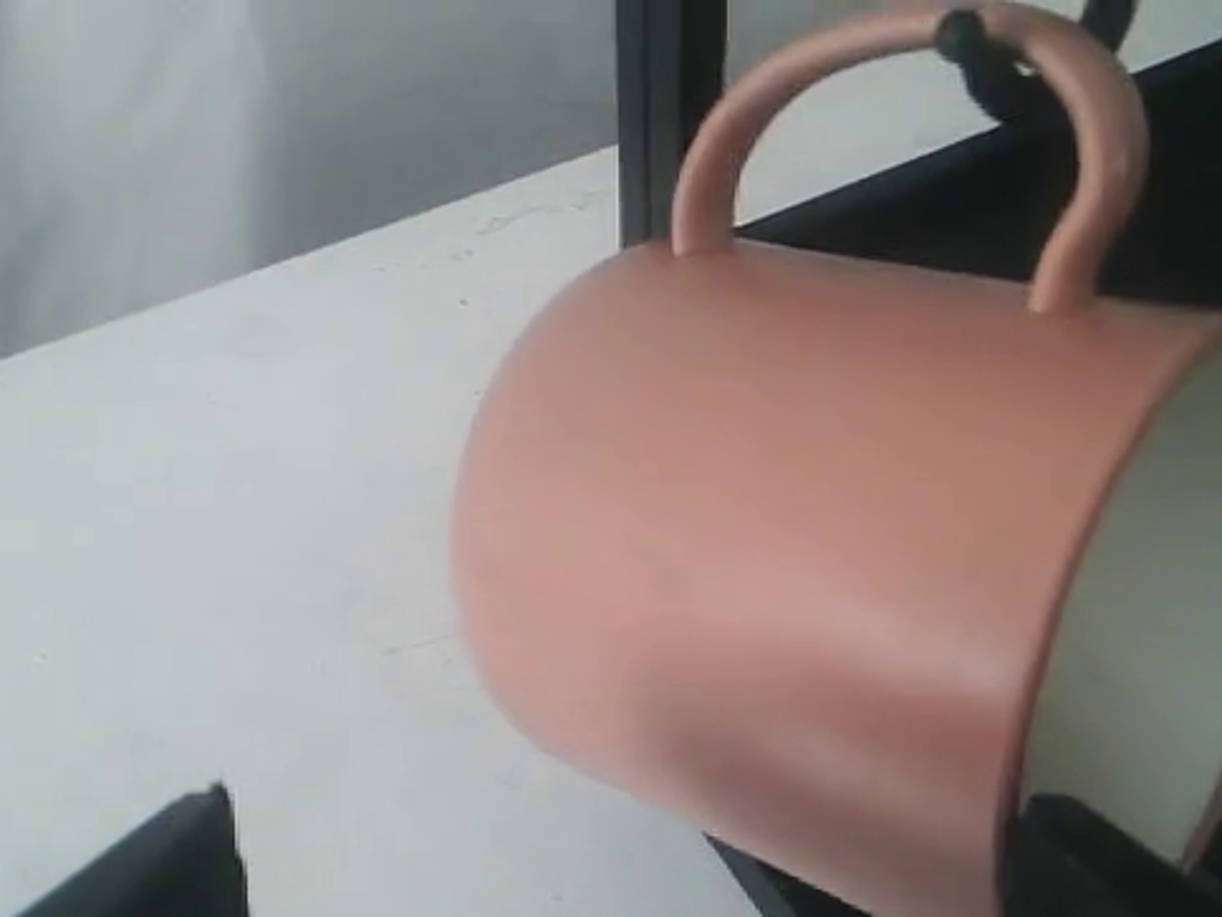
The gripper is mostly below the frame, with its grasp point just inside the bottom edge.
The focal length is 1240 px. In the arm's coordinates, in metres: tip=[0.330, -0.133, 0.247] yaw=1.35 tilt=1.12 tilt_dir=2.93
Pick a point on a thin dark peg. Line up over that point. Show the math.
Thin dark peg: pixel (960, 39)
Going straight down, the gripper lands: below the image
Gap right in the image ≈ 0.037 m
Gap up in the image ≈ 0.081 m
Image right, in the arm's axes = (cos(yaw), sin(yaw)) = (cos(1.35), sin(1.35)) = (0.219, 0.976)
Image up, in the arm's axes = (-sin(yaw), cos(yaw)) = (-0.976, 0.219)
Move = gap right * image right + gap up * image up = 0.037 * (0.219, 0.976) + 0.081 * (-0.976, 0.219) = (-0.071, 0.054) m
New position = tip + move = (0.330, -0.133) + (-0.071, 0.054) = (0.259, -0.079) m
Length of the move = sqrt((-0.071)^2 + 0.054^2) = 0.089 m
Lined up already (within 0.02 m)? 0.089 >= 0.02, so no
